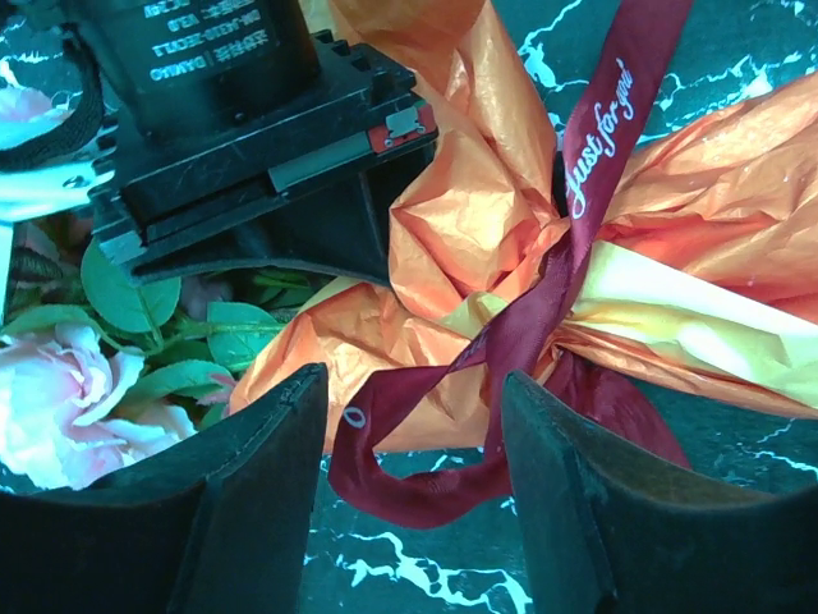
end effector lateral offset to the orange wrapping paper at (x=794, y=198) (inches; use signs: + is right) = 4.0
distance, fingertips to the dark red ribbon (inches) = 1.7
the green leaf at (x=131, y=306) sideways distance from gripper (inches; count right as positive) = -4.0
forward gap from the gripper tips along the tool axis to the green leaf at (x=131, y=306) (inches) = 1.8
